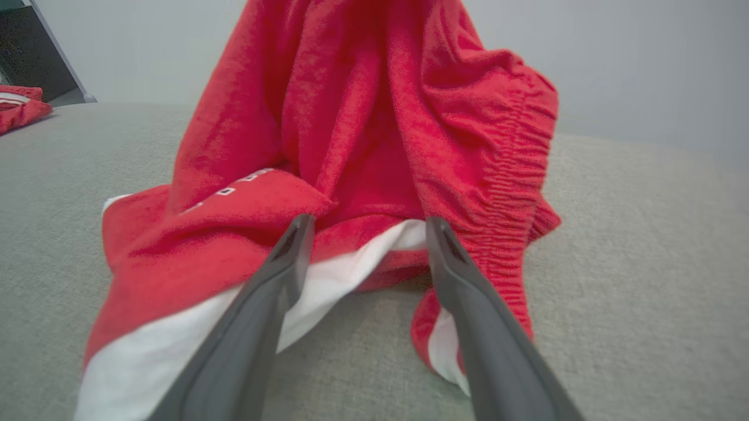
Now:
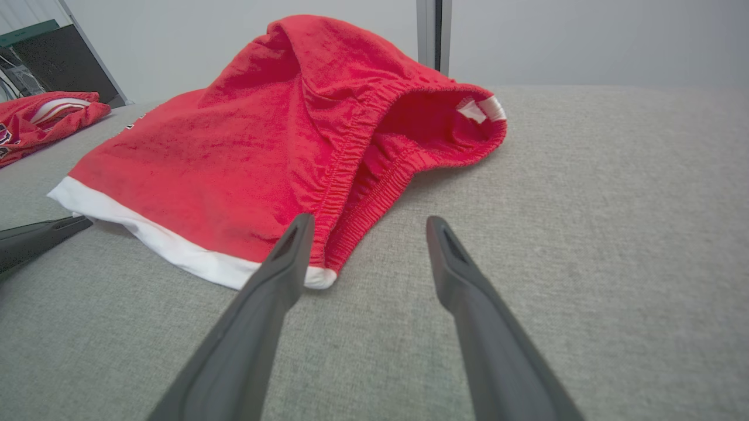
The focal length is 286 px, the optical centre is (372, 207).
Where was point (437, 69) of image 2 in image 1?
hidden
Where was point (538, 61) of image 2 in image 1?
hidden
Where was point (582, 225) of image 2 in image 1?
[554, 321]
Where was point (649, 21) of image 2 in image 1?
[624, 72]
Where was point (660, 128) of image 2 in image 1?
[638, 197]
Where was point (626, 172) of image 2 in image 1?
[603, 251]
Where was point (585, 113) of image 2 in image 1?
[561, 171]
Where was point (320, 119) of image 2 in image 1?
moved
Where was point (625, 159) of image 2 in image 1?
[601, 234]
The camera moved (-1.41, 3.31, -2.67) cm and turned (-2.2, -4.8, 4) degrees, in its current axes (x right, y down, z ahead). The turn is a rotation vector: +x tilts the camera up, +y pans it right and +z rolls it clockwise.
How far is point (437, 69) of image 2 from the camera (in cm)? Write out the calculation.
In image 1: hidden, so can't triangulate
Depth ≈ 59.8 cm
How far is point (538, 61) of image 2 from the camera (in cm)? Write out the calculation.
In image 1: hidden, so can't triangulate
Depth ≈ 53.4 cm
